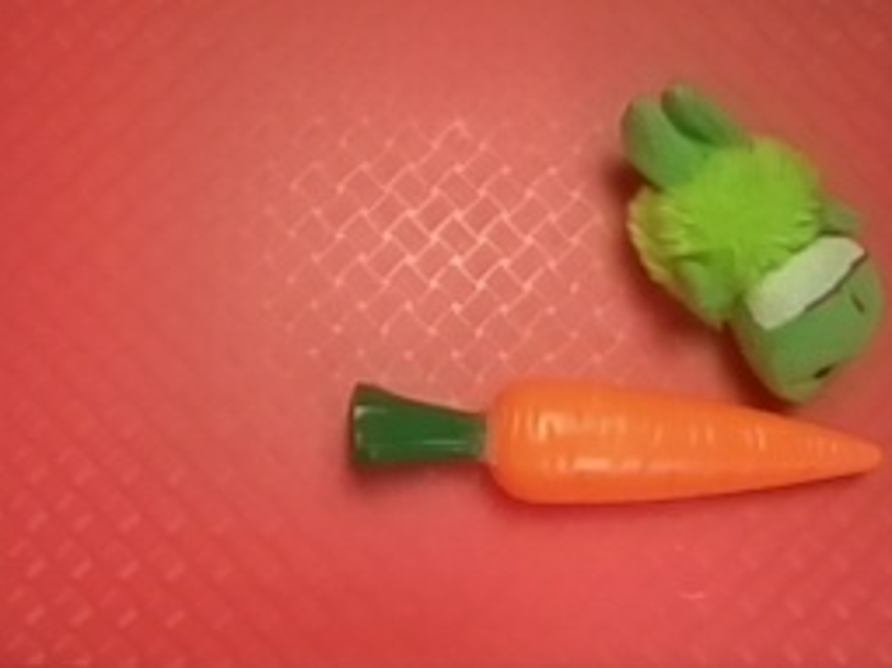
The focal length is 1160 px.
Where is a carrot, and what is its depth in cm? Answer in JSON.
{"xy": [561, 442], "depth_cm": 25.8}
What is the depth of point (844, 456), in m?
0.27
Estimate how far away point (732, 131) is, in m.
0.26
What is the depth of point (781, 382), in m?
0.26
